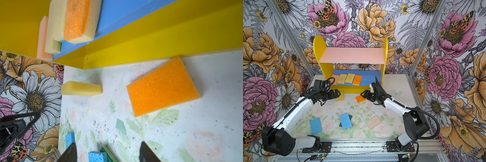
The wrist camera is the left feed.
gripper aperture needed for the orange sponge @ (163,86)? Give it in centimeters.
Answer:
6.8
Camera distance of the orange sponge @ (163,86)? Give it in centimeters.
Answer:
18.0
